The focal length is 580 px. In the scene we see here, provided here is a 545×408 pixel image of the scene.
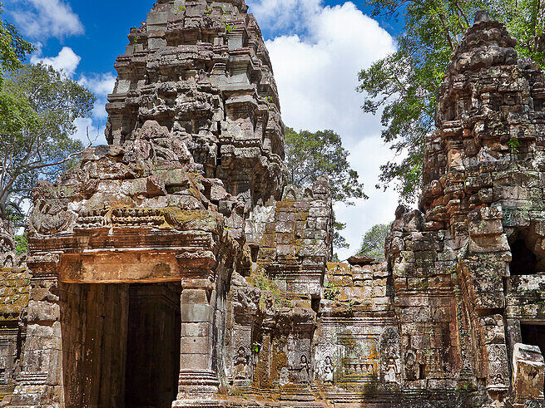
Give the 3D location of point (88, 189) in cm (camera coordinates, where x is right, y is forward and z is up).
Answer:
(-325, 1045, 24)

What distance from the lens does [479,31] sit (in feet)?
50.4

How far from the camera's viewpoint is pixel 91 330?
1156cm

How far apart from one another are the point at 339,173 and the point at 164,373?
18.3 metres

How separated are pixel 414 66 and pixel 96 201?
722 inches

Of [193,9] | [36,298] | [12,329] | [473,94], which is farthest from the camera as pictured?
[193,9]

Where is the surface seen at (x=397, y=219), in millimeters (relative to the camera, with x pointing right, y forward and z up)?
(3125, 14373, -402)

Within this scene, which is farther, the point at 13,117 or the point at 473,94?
the point at 13,117

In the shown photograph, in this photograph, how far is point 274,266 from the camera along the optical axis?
1326 centimetres

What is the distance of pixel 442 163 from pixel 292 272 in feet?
16.5

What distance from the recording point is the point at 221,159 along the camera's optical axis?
19254 mm

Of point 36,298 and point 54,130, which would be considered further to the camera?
point 54,130

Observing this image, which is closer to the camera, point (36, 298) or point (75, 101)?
point (36, 298)

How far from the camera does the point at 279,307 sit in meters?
12.0

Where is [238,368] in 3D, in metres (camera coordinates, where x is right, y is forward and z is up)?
(-0.66, 11.17, -3.22)

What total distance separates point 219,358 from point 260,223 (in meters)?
5.19

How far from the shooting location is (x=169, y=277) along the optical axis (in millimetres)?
9760

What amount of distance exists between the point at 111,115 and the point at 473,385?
605 inches

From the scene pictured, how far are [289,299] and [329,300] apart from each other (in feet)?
3.26

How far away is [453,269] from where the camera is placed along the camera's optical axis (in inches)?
507

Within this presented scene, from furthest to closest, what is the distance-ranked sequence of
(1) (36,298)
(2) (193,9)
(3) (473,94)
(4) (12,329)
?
(2) (193,9) → (3) (473,94) → (4) (12,329) → (1) (36,298)

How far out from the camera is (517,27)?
71.2ft

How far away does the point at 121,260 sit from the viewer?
9.95 meters
